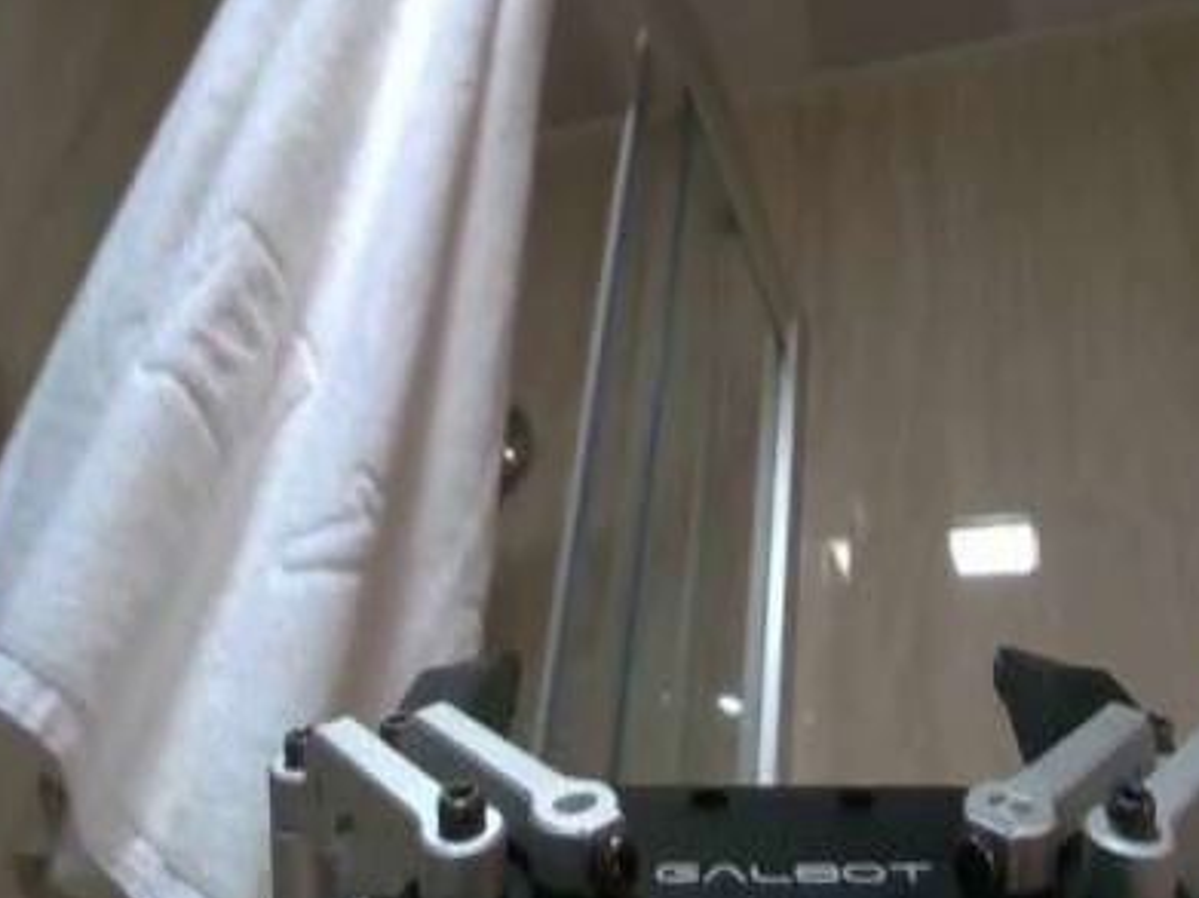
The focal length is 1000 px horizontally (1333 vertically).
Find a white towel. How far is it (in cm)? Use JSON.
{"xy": [231, 531], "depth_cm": 48.8}
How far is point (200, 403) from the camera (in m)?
0.489
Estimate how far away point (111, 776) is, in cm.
43.2
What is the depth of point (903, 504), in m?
1.246
